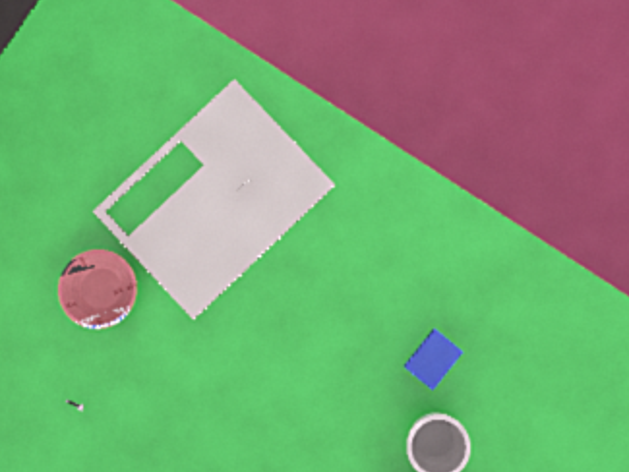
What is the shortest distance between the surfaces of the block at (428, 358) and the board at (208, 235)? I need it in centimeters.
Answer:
18.7
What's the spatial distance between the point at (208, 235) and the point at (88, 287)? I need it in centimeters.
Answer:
14.3
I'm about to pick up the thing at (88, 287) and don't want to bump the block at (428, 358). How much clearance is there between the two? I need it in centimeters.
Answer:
29.9
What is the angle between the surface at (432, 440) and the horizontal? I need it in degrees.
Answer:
0
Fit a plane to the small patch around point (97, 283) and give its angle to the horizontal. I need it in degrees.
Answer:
1
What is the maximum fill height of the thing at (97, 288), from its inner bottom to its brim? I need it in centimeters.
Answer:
1.9
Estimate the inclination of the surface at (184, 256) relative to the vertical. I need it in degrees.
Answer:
90
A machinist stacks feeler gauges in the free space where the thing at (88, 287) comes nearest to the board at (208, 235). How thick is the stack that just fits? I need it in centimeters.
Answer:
1.5
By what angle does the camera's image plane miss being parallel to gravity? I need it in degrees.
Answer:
88
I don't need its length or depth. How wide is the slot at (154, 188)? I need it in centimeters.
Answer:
3.9
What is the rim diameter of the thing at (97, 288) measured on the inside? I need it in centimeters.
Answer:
7.8
